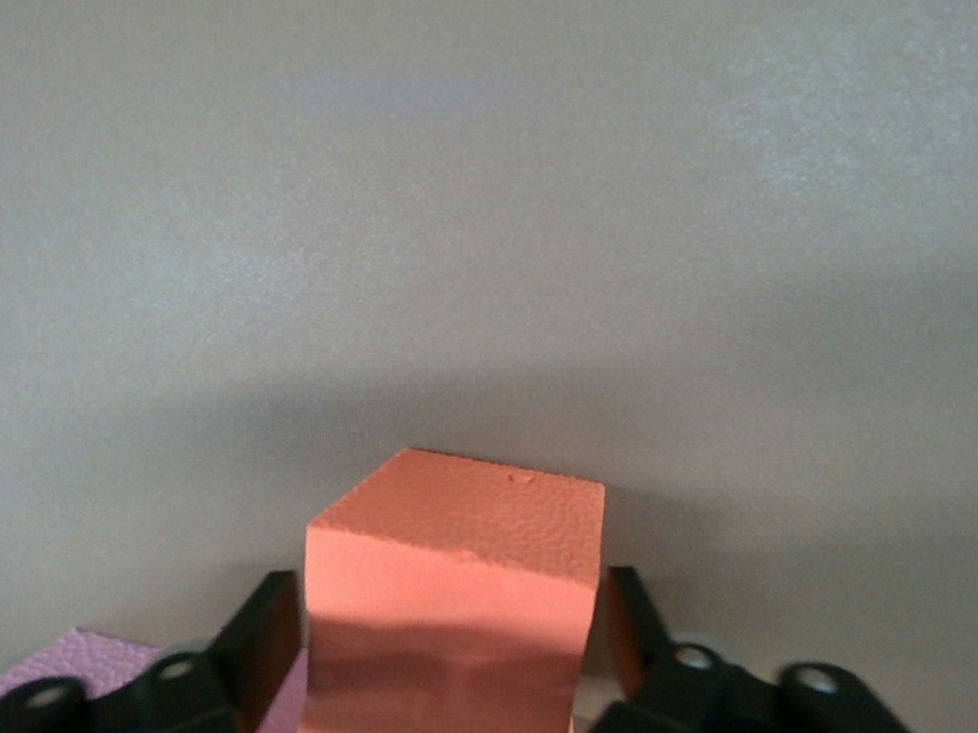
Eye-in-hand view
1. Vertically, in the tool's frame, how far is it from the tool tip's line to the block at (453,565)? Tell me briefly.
I'd say 2.6 centimeters up.
